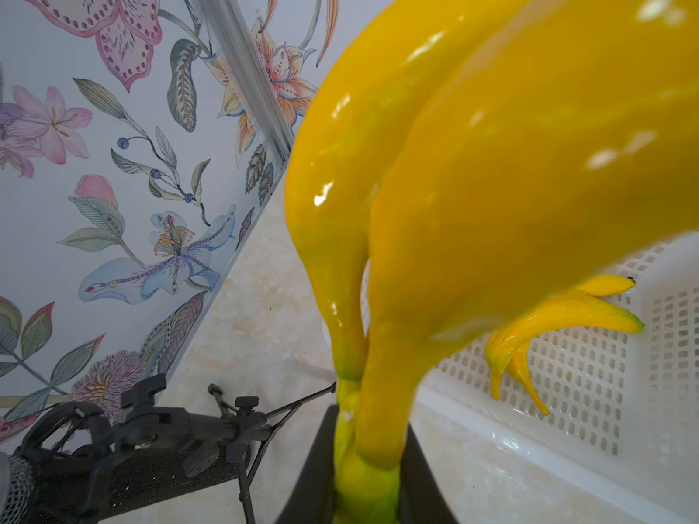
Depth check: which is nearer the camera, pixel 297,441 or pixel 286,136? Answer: pixel 297,441
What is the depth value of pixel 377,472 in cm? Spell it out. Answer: seven centimetres
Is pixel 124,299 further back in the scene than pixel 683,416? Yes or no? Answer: yes
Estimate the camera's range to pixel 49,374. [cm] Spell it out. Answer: thirty-three centimetres
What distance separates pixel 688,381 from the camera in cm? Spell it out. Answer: twenty-six centimetres
